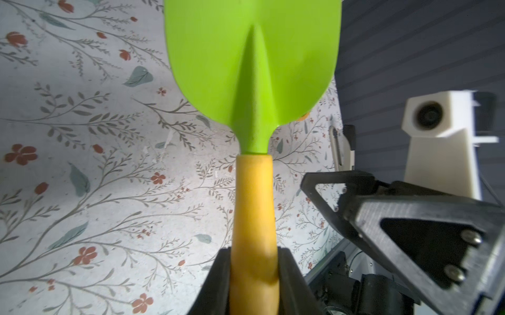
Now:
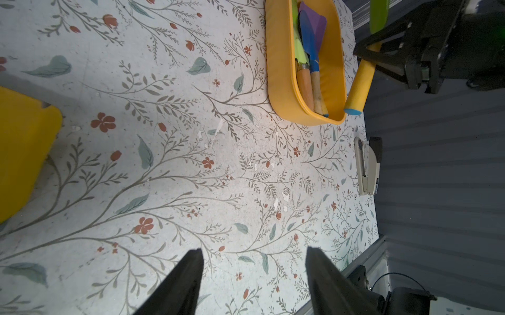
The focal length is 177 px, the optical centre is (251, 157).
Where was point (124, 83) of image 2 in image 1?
[43, 108]
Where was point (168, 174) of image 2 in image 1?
[110, 198]
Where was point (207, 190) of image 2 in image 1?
[160, 207]
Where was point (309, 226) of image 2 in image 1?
[282, 223]
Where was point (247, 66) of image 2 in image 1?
hidden
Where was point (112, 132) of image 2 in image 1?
[34, 163]
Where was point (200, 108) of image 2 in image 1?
[143, 122]
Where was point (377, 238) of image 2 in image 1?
hidden
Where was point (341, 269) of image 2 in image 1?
[319, 260]
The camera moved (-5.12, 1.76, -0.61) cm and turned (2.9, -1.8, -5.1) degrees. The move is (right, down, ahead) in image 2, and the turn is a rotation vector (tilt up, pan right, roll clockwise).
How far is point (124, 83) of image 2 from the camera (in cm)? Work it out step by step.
In image 1: (43, 108)
Lens distortion: small
With the camera's turn undone = (43, 108) rotated by (-2.9, 1.8, 5.1) degrees = (63, 102)
Parallax in x = 63 - 124 = -61 px
Pixels from centre = 63 - 251 = -188 px
Depth = (focal length * move right - pixels from centre * move ahead) / parallax = (177 * (-5.12) - (-188) * (-0.61)) / (-61) = (-906.24 - 114.68) / (-61) = -1020.92 / (-61) = 16.7 cm
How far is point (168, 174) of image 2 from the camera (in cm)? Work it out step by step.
In image 1: (110, 198)
Lens distortion: small
With the camera's turn undone = (110, 198) rotated by (-2.9, 1.8, 5.1) degrees = (114, 194)
Parallax in x = 114 - 168 = -54 px
Pixels from centre = 114 - 251 = -137 px
Depth = (focal length * move right - pixels from centre * move ahead) / parallax = (177 * (-5.12) - (-137) * (-0.61)) / (-54) = (-906.24 - 83.57) / (-54) = -989.81 / (-54) = 18.3 cm
